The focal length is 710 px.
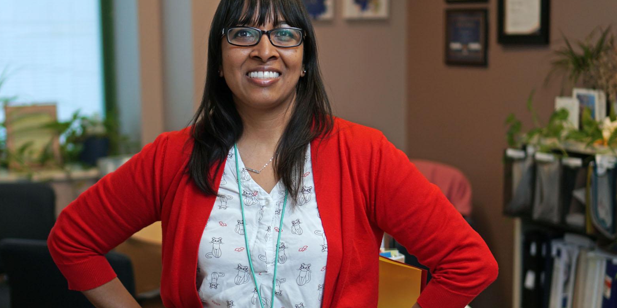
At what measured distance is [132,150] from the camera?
4.08m

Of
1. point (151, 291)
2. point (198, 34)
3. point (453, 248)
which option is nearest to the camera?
point (453, 248)

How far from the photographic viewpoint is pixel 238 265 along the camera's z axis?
1.39 m

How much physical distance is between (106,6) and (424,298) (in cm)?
326

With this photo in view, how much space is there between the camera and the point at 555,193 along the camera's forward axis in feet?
9.75

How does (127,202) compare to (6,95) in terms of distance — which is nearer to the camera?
(127,202)

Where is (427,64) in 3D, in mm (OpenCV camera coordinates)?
(691, -524, 4142)

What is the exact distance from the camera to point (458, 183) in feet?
11.8

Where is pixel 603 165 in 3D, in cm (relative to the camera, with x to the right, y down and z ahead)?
(113, 4, 275)

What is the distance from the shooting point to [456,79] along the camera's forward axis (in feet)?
13.0

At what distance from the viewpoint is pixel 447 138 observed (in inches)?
160

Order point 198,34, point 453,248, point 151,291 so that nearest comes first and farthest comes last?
point 453,248
point 151,291
point 198,34

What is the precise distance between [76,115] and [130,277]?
81.0 inches

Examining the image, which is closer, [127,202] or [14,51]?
[127,202]

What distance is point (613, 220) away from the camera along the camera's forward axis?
8.96 ft

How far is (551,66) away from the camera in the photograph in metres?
3.41

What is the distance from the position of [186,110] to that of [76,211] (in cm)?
226

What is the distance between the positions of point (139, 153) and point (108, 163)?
2368mm

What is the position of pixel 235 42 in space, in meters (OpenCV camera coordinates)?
(-0.15, -0.22, 1.42)

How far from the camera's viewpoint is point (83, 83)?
4.15 m

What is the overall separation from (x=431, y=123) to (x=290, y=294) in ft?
9.58

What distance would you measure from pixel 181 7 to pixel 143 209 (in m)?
2.41

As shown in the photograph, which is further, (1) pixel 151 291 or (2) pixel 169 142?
(1) pixel 151 291
